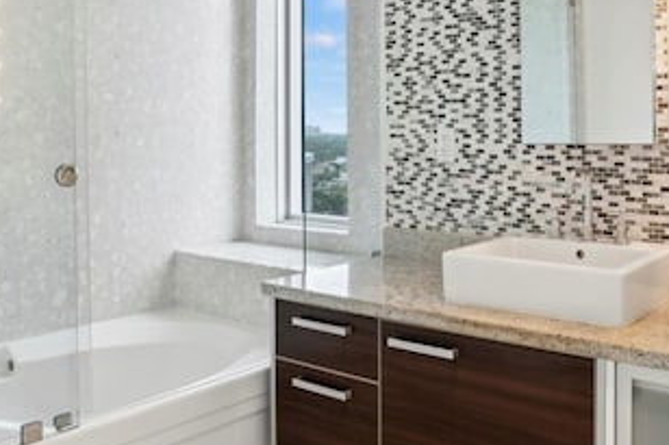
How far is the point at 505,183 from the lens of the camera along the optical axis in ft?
8.61

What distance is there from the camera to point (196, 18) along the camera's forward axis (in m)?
3.78

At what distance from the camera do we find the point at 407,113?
9.50ft

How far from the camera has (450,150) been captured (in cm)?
277

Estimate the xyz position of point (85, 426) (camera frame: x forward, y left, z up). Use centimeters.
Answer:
(224, 69, -56)

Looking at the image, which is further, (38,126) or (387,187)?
(387,187)

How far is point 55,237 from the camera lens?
96.6 inches

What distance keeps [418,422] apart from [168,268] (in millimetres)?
2012

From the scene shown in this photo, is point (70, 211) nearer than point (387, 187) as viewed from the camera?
Yes

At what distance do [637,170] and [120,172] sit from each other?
2.34 meters

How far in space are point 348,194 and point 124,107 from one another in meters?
1.16

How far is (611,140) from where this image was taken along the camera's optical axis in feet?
7.63

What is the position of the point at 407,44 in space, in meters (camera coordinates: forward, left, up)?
(2.86, -0.29, 0.71)

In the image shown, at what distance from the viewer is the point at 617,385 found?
5.72 feet

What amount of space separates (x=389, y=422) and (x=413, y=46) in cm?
142

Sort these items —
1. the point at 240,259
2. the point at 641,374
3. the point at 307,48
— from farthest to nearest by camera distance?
1. the point at 240,259
2. the point at 307,48
3. the point at 641,374

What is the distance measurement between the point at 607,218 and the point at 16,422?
6.09 feet

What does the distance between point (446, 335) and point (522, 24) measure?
115 centimetres

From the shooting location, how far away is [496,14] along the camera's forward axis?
8.46 feet

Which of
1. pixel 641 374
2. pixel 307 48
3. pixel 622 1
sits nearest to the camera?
pixel 641 374

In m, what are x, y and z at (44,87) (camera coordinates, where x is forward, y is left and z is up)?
(2.36, 0.89, 0.42)

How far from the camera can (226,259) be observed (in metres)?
3.59

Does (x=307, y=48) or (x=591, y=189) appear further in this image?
(x=307, y=48)
